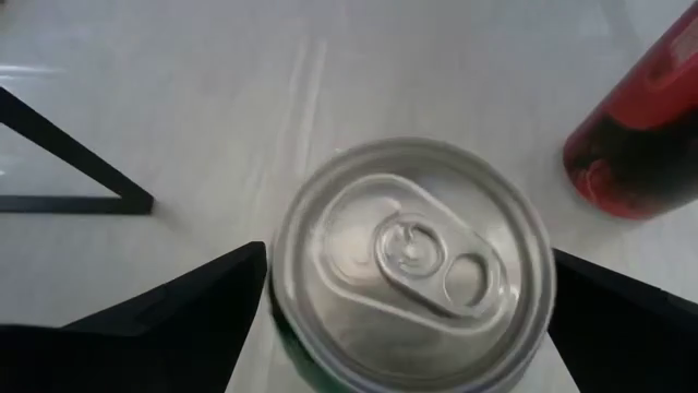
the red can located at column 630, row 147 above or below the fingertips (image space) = above
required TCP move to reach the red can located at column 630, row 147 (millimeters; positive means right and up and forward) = +117, +23, +62
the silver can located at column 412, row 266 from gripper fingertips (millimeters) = 26
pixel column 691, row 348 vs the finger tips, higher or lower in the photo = lower
